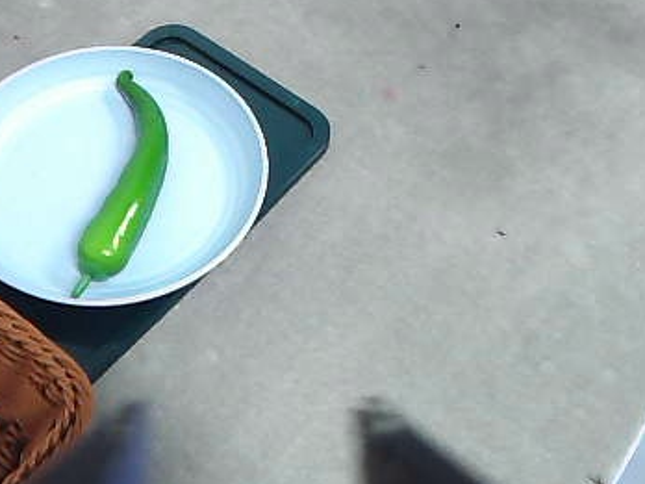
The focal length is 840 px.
Seen from the camera, of the surface at (501, 112) and the surface at (336, 312) the further one is the surface at (501, 112).
The plate near (25, 162) is at a depth of 21 inches.
The photo places the surface at (78, 264) at a depth of 19 inches.
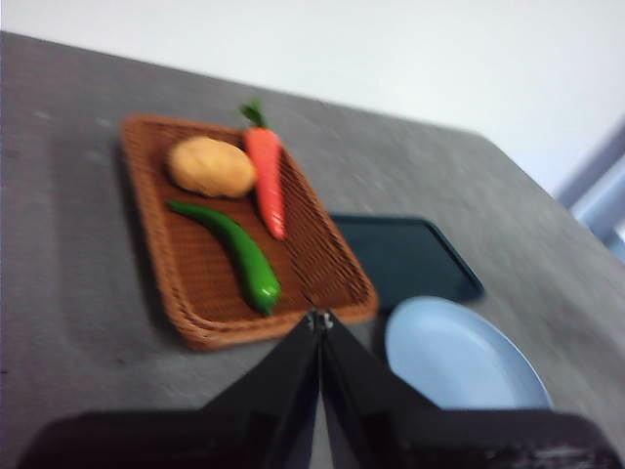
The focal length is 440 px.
Seen from the camera, of the surface at (104, 137) and the shiny long green pepper near (251, 263) the further one is the surface at (104, 137).
The surface at (351, 79) is at a depth of 35 inches.
The photo places the surface at (530, 64) at a depth of 41 inches.
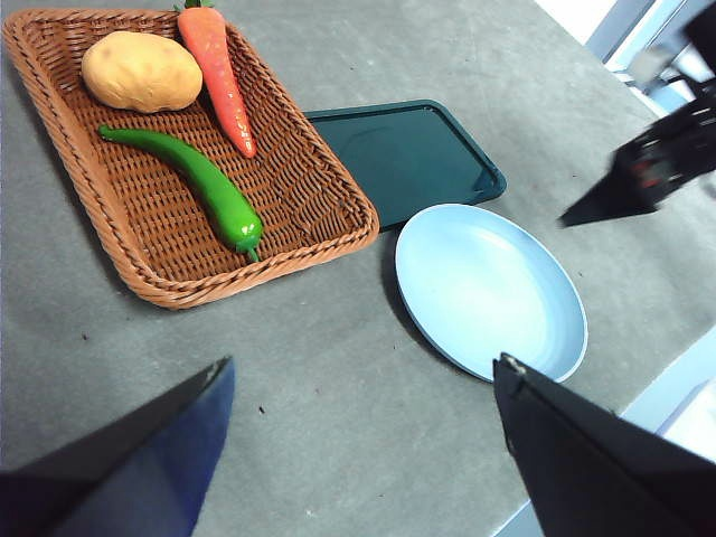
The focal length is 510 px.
Seen from the camera, of the surface at (647, 350) and the pepper near (191, 180) the further one is the surface at (647, 350).
The potato near (139, 68) is at a depth of 16 inches.
The photo places the carrot near (218, 66) at a depth of 18 inches.
